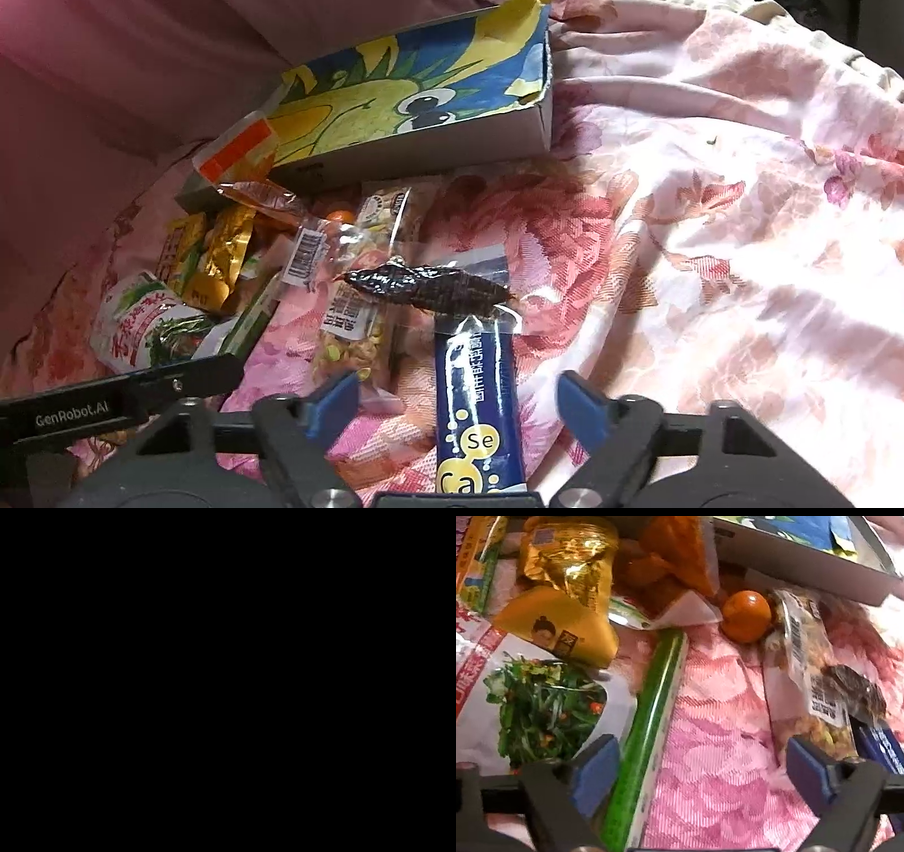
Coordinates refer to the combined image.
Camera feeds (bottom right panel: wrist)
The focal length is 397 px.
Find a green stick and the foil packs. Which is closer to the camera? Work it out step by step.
Green stick: at (647, 735), depth ≈ 17.4 cm
Foil packs: at (565, 559), depth ≈ 21.4 cm
Comparison: 17.4 < 21.4
Answer: green stick
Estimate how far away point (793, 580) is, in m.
0.296
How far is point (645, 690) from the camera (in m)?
0.195
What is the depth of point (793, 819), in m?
0.188
